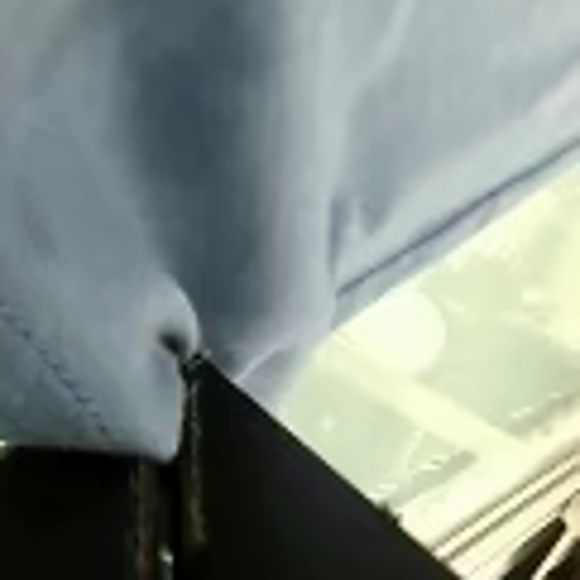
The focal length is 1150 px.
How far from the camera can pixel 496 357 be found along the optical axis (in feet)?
1.247

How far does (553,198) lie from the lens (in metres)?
0.330

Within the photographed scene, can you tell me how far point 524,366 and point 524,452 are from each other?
0.094m

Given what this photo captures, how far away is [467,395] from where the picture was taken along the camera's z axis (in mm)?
383

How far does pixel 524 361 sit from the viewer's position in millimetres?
410

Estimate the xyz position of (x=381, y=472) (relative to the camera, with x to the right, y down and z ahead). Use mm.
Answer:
(28, 56, 366)

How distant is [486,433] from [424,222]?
0.579ft

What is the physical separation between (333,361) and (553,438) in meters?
0.263

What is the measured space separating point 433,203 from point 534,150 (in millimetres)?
40

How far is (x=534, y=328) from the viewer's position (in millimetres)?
393

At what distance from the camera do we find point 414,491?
407 mm

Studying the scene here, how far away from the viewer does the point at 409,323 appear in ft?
1.002

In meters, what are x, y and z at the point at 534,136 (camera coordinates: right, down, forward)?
(0.060, -0.038, 0.291)

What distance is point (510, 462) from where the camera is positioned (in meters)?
0.488

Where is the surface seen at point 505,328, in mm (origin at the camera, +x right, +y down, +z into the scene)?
(67, 12, 368)

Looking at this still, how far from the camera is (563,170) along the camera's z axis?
313 millimetres
